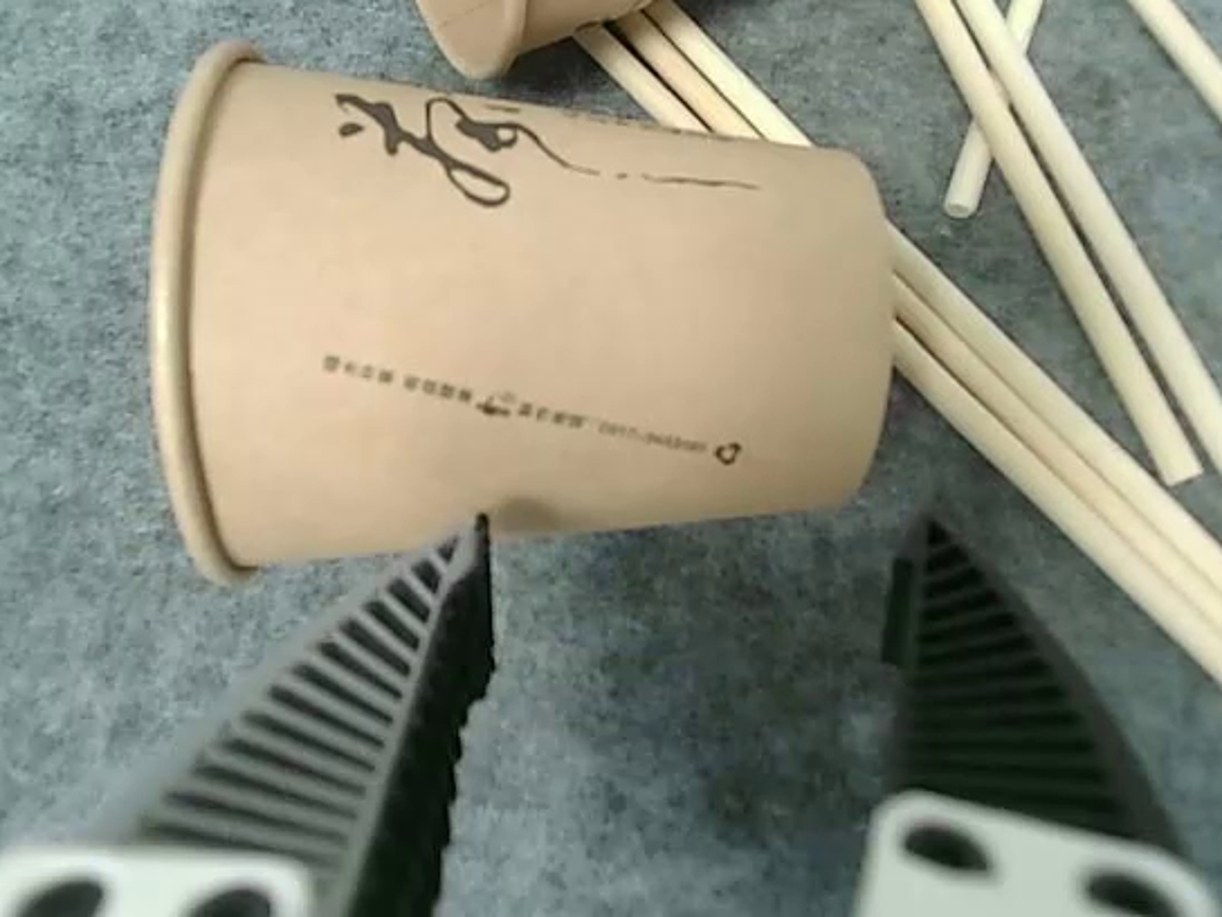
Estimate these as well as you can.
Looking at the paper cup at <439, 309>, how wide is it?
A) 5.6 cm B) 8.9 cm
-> A
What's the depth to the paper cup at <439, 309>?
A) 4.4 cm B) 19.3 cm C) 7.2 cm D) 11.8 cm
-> D
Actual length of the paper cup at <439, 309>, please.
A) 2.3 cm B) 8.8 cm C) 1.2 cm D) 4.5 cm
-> B
